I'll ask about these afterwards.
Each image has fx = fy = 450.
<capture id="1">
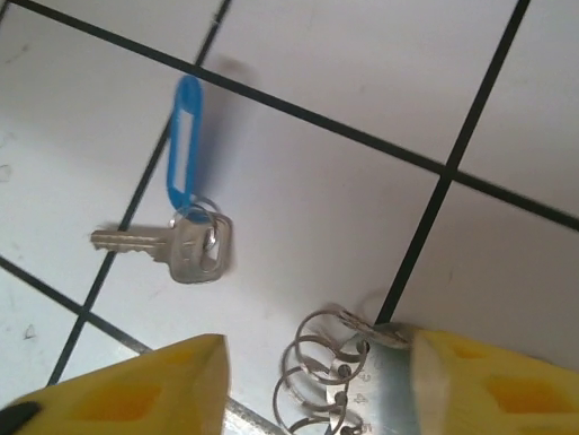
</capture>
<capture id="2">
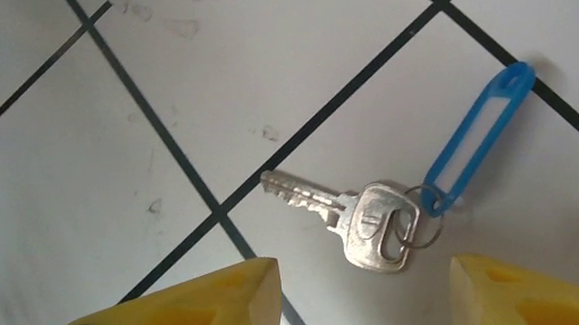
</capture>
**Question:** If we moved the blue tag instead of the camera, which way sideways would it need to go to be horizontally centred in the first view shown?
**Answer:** Right

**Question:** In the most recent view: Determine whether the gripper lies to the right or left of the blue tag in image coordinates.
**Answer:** Left

